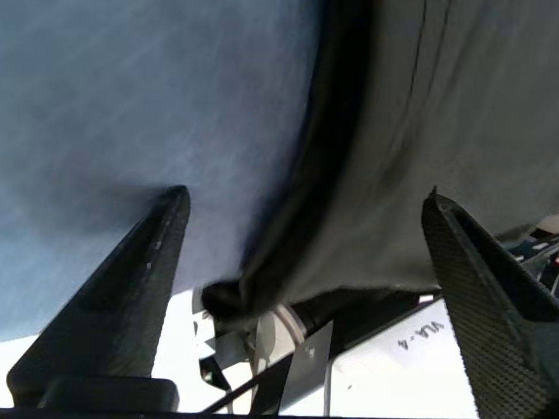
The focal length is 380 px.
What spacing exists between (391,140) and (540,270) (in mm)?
516

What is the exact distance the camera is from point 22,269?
108mm

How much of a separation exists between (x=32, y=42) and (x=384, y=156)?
106 millimetres

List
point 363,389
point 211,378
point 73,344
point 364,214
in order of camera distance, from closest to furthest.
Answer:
1. point 73,344
2. point 364,214
3. point 363,389
4. point 211,378

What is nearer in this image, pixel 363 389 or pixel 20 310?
pixel 20 310

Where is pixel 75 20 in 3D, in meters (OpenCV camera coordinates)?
(-0.043, -0.039, 0.079)

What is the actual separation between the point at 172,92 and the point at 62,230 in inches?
1.98

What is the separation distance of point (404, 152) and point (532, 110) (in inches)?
2.82

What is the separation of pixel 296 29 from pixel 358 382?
0.333 m

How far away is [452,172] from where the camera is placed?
0.507 feet

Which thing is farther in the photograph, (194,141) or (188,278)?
(188,278)

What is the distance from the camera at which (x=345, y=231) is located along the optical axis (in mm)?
142

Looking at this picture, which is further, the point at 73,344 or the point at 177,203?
the point at 177,203

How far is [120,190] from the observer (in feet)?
0.350

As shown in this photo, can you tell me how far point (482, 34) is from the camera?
0.119m

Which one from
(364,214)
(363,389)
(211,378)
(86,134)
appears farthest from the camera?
(211,378)

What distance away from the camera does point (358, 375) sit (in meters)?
0.355

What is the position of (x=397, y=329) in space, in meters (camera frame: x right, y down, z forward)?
(0.120, 0.123, 0.388)

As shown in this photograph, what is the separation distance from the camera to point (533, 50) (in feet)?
0.481

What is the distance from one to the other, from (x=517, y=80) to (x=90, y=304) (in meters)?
0.163

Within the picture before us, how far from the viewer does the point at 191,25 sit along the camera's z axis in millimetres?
89

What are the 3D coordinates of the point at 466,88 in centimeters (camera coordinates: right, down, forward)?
(6.3, -4.1, 13.0)

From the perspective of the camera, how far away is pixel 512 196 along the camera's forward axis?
0.661 feet
